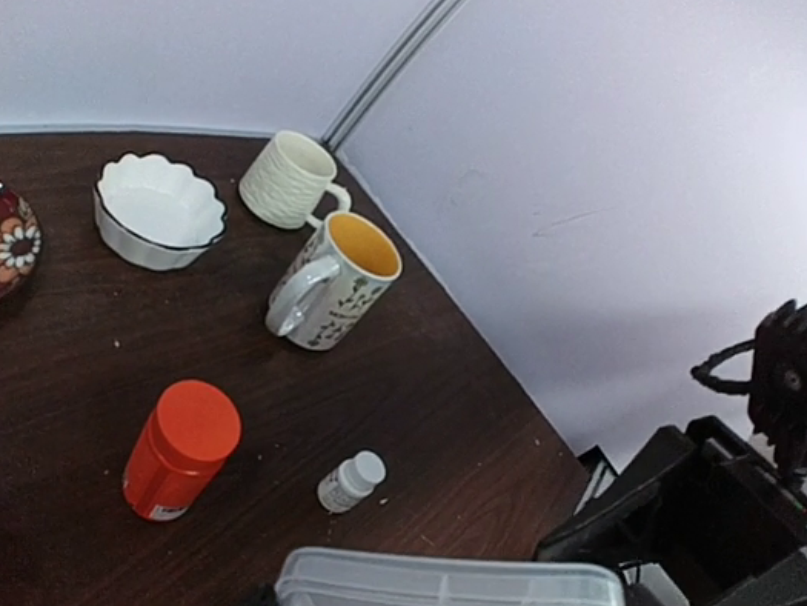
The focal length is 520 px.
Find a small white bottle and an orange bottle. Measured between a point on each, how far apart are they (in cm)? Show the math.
Small white bottle: at (360, 472), depth ≈ 39.0 cm
Orange bottle: at (189, 437), depth ≈ 25.6 cm
Difference across the image ≈ 8.8 cm
Depth difference = 39.0 - 25.6 = 13.4 cm
Distance = sqrt(difference across the image^2 + depth difference^2) = sqrt(8.8^2 + 13.4^2) = 16.0 cm
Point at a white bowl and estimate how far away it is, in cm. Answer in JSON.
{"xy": [159, 214], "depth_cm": 46.3}
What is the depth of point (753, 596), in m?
0.13
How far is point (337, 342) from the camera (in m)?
0.52
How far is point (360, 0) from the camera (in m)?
0.63
